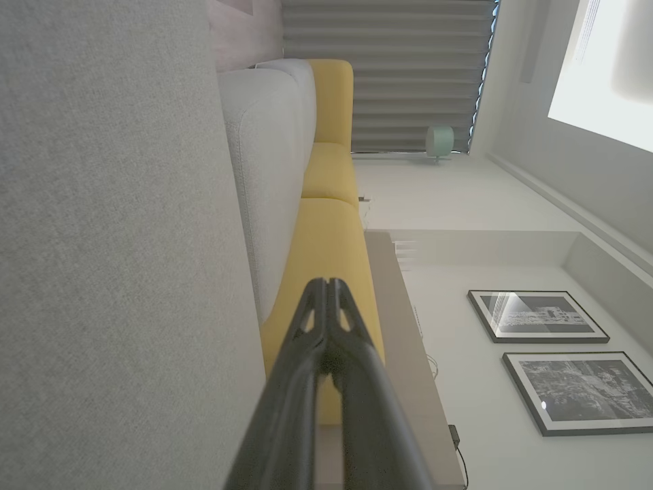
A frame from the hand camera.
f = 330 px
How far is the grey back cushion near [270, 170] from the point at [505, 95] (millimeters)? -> 3721 millimeters
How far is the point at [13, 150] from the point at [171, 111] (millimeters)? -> 147 millimeters
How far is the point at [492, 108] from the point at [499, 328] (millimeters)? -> 2850 millimeters
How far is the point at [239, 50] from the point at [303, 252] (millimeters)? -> 1225 millimeters
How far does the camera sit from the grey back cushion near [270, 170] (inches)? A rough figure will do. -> 30 inches
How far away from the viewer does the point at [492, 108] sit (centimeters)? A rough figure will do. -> 362 centimeters
